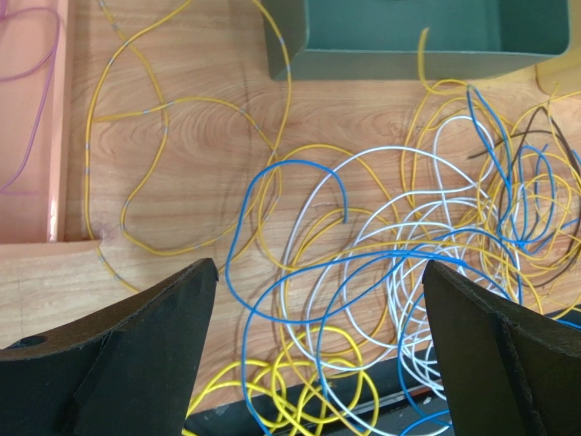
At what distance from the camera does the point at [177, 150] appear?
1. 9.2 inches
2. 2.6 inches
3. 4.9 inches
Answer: 1. 9.2 inches
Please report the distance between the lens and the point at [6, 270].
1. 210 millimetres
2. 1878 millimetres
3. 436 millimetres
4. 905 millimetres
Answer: 1. 210 millimetres
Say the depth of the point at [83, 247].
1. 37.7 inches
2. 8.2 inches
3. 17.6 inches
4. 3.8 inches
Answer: 2. 8.2 inches
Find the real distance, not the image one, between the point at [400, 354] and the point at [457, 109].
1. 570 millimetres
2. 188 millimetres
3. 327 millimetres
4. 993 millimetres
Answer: 2. 188 millimetres
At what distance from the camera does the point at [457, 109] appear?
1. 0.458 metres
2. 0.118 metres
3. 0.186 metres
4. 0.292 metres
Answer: 4. 0.292 metres
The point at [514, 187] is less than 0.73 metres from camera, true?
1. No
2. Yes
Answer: 2. Yes
